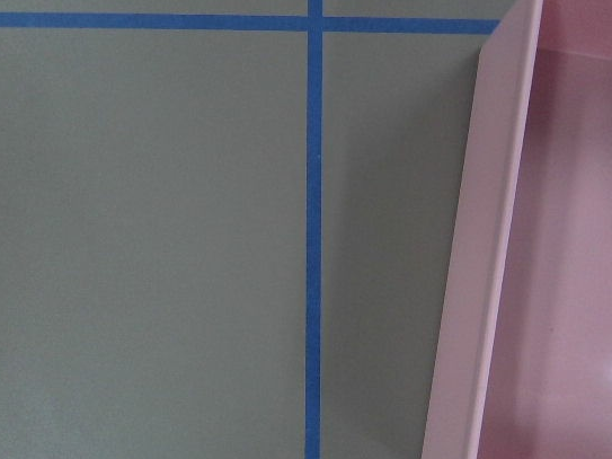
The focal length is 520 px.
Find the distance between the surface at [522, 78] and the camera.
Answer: roughly 10.0 inches
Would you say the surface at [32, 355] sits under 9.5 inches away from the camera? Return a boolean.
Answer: false
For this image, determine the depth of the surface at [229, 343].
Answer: roughly 13.7 inches
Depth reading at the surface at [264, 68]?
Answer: roughly 13.7 inches
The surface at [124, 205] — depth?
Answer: roughly 13.5 inches
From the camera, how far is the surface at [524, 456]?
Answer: roughly 14.0 inches
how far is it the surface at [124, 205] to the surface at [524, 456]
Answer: roughly 12.5 inches
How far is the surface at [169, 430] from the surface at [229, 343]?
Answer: roughly 2.8 inches
